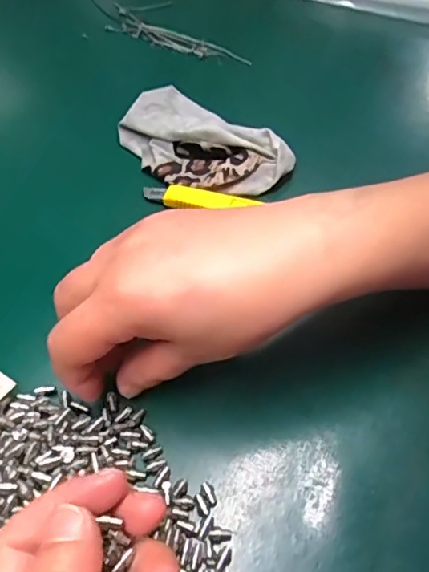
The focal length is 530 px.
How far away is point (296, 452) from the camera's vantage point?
0.266m

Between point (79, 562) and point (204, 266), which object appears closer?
point (79, 562)

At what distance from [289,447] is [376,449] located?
0.044 meters

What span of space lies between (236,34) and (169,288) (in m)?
0.420

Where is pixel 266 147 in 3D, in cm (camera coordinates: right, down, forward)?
(3.8, -10.2, 38.2)

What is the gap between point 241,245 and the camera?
8.63 inches

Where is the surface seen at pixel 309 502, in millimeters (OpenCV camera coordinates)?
(45, 101, 252)

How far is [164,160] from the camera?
1.252ft

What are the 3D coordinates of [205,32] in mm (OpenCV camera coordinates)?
(-9, -273, 555)

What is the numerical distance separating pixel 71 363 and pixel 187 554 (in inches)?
3.76

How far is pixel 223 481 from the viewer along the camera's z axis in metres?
0.258

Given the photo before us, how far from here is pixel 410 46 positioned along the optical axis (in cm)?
51.2

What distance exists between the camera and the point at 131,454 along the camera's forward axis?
263 millimetres

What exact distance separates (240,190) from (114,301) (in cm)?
17.8

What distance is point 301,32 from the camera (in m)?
0.519

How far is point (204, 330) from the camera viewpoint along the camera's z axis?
22.3cm

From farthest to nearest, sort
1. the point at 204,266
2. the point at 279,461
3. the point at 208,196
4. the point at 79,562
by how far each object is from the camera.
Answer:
the point at 208,196
the point at 279,461
the point at 204,266
the point at 79,562

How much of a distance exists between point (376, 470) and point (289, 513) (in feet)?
0.155

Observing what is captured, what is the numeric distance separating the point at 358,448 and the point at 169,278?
0.132 metres

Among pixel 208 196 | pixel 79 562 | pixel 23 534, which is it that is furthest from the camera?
pixel 208 196

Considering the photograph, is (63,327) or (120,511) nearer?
(120,511)

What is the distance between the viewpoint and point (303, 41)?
0.517m

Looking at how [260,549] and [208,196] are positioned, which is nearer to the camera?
[260,549]
